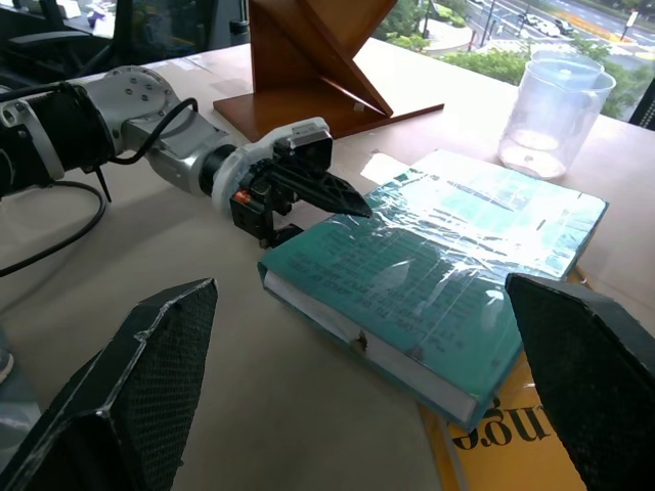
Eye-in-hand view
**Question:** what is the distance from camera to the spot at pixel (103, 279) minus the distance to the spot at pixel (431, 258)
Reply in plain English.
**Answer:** The extra depth of the spot at pixel (103, 279) over the spot at pixel (431, 258) is 42 mm.

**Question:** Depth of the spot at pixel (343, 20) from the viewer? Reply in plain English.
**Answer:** The z-distance from the camera to the spot at pixel (343, 20) is 435 mm.

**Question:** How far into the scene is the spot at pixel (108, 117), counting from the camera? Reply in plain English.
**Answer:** The spot at pixel (108, 117) sits 285 mm from the camera.

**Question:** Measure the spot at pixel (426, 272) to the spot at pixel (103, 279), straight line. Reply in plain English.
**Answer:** The Euclidean distance from the spot at pixel (426, 272) to the spot at pixel (103, 279) measures 228 mm.

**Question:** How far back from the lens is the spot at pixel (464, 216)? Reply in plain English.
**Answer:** The depth at the spot at pixel (464, 216) is 291 mm.

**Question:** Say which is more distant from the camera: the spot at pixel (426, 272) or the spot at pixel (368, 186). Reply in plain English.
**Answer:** Of the spot at pixel (426, 272) and the spot at pixel (368, 186), the more remote from the camera is the spot at pixel (368, 186).

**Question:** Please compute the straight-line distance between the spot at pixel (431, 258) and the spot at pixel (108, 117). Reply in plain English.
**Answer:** The spot at pixel (431, 258) and the spot at pixel (108, 117) sit about 243 mm from each other.

